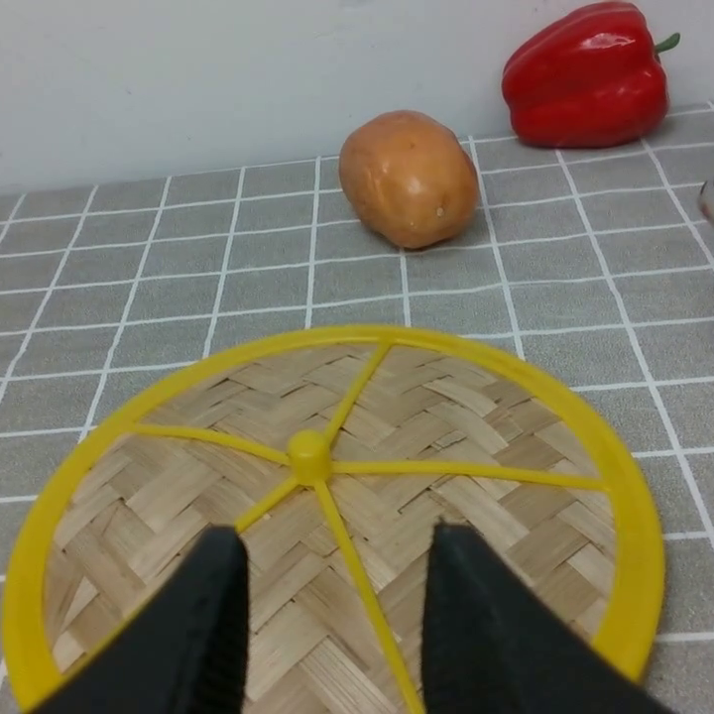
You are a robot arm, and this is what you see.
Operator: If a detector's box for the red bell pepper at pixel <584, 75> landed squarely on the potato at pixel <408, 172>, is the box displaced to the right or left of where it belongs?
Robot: Left.
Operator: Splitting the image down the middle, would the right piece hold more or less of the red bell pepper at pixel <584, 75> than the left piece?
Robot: More.
